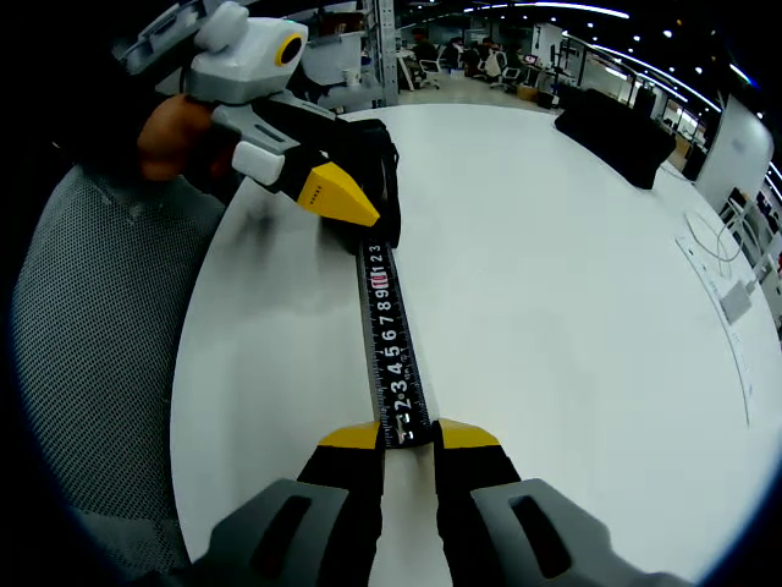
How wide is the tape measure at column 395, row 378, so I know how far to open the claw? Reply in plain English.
Side to side, the width of the tape measure at column 395, row 378 is about 2.4 cm.

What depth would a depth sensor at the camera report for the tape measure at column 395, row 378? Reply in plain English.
The distance between the lens and the tape measure at column 395, row 378 is 12.5 cm.

